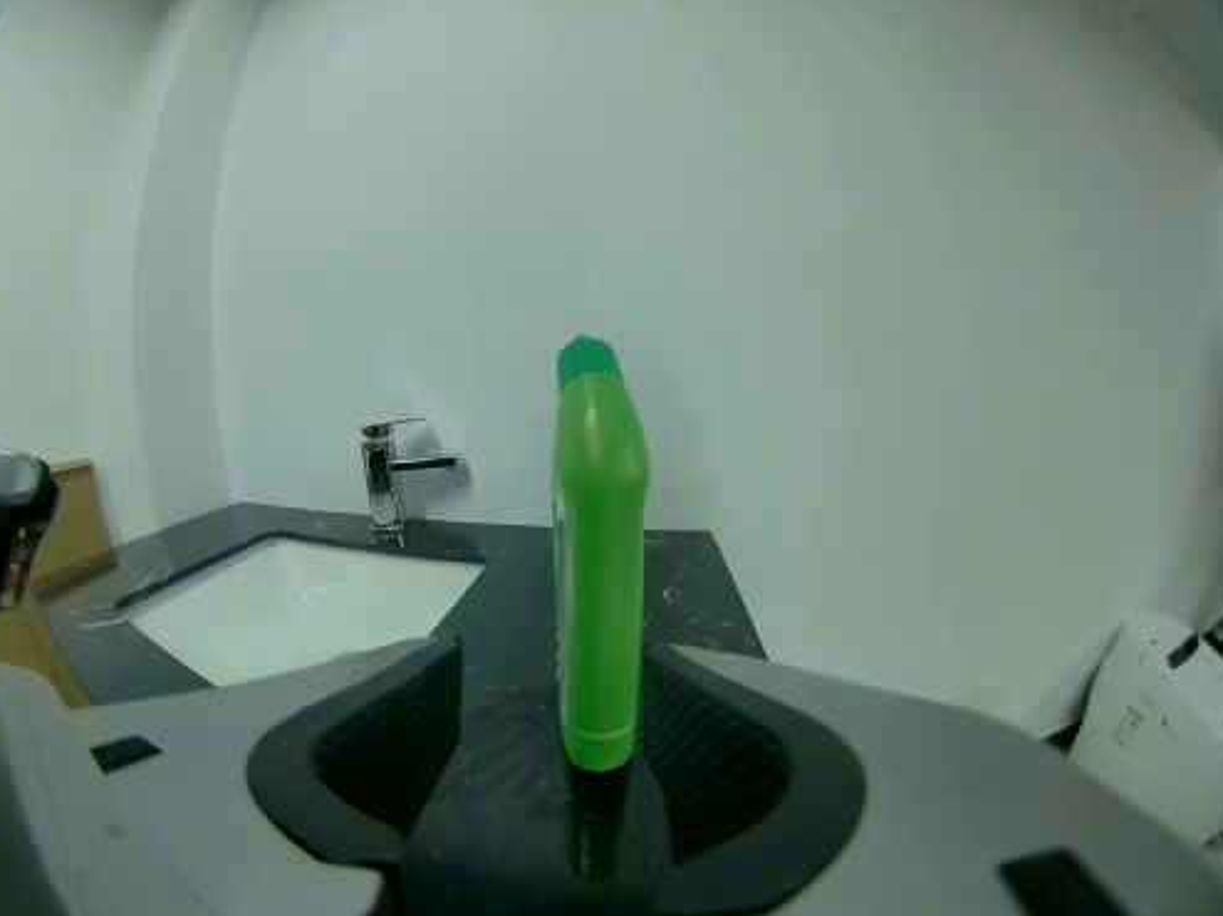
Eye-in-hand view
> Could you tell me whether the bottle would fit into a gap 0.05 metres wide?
yes
